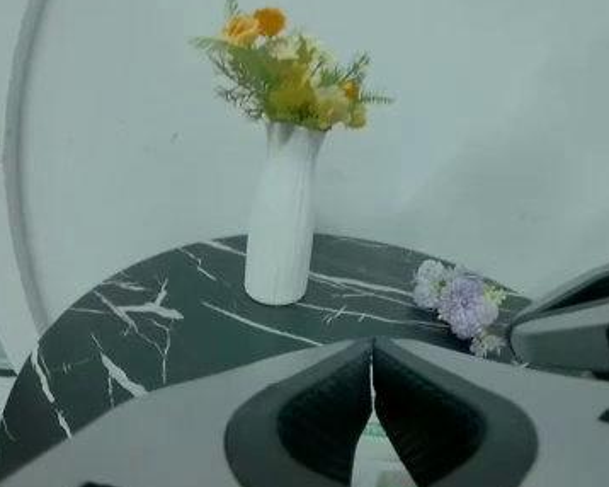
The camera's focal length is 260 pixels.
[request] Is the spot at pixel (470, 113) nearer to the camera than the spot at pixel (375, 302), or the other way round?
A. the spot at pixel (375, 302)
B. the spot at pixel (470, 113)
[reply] A
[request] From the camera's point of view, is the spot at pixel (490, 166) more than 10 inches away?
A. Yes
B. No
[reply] A
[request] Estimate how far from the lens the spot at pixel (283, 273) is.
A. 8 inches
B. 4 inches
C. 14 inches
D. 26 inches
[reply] C
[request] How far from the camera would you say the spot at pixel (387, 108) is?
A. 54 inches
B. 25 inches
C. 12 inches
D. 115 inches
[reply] B
